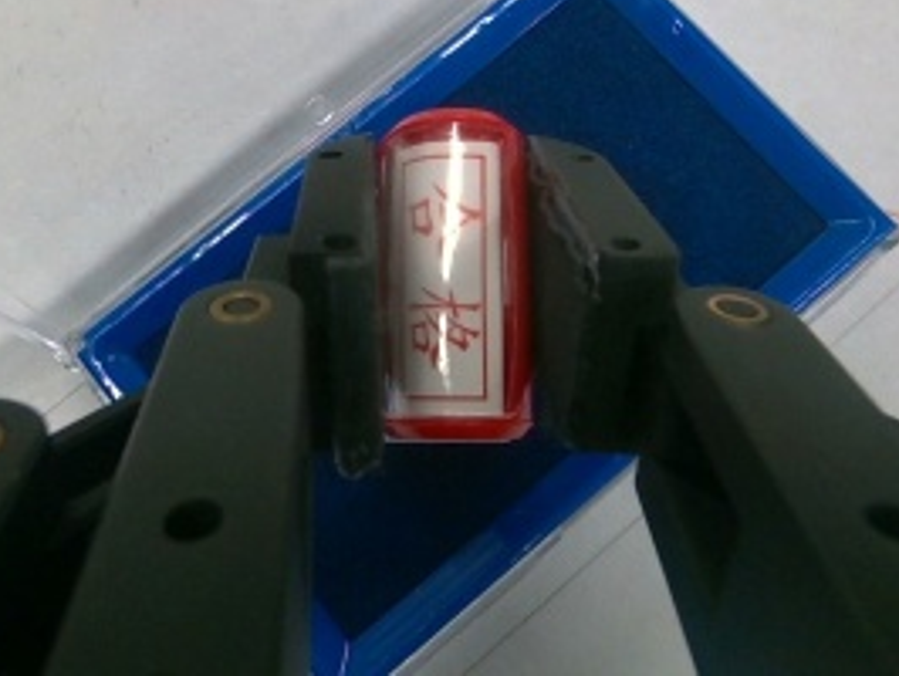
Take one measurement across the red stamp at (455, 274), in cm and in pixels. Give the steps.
True size: about 4.7 cm
Edges: (450, 109), (460, 440)
Apparent size = sqrt((460 - 450)^2 + (440 - 109)^2) = 331 px
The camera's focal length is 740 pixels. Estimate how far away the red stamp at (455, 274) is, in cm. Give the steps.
Distance from the camera = focal length * true size / apparent size = 740 * 4.7 / 331 = 10.5 cm
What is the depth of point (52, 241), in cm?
15.9
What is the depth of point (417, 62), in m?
0.144
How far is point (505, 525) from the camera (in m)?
0.130
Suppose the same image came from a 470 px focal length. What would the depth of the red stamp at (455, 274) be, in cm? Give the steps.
Distance from the camera = focal length * true size / apparent size = 470 * 4.7 / 331 = 6.7 cm
